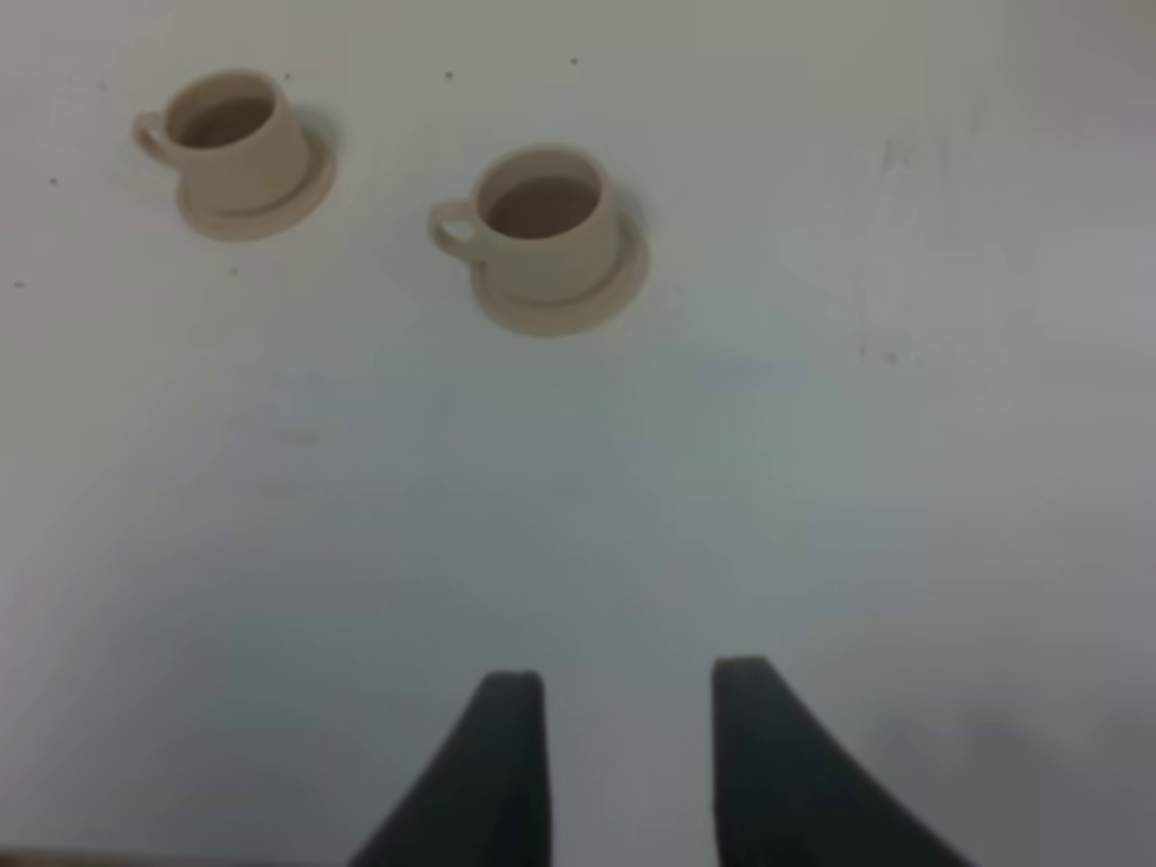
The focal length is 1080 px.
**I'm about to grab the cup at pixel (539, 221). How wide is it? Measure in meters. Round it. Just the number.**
0.05

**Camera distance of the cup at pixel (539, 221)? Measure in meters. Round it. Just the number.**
0.39

